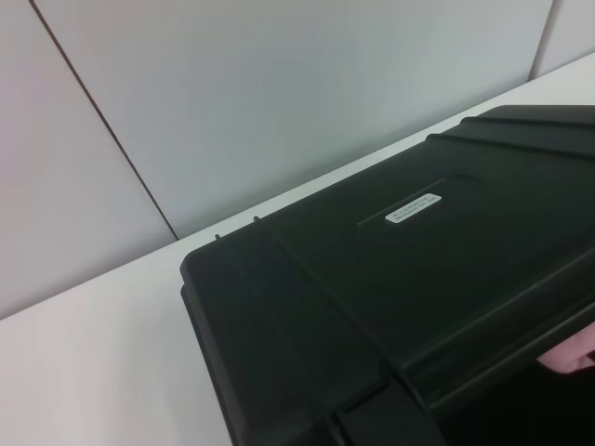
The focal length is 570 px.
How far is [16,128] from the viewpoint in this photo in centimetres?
41.7

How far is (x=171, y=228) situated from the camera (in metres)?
0.57

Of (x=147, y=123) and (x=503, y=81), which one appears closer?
(x=147, y=123)

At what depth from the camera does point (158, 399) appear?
435 mm

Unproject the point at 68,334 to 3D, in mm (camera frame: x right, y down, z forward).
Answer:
(-198, 91, 497)

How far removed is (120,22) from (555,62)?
1.666 feet

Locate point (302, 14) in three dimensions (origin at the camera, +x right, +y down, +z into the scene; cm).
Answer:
(0.5, -17.2, 45.8)

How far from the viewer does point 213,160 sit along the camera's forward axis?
0.53 meters

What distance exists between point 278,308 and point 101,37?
22.6 centimetres

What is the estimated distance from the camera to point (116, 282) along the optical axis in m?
0.53

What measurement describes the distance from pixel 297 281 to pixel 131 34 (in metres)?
0.21

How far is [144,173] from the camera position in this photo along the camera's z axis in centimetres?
50.3

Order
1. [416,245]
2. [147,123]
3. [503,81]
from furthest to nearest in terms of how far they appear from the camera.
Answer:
1. [503,81]
2. [147,123]
3. [416,245]

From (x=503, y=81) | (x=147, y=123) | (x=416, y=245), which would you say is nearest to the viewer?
(x=416, y=245)

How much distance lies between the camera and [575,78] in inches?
25.29

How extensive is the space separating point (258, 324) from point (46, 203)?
256 mm

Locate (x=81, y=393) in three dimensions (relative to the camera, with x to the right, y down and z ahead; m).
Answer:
(-0.168, 0.128, 0.447)

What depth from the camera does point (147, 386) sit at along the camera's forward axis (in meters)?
0.45

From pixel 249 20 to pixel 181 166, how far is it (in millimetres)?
146

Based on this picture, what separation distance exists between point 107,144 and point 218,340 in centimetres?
22.6

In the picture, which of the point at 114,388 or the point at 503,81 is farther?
the point at 503,81

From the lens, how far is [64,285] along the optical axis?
56.0 cm
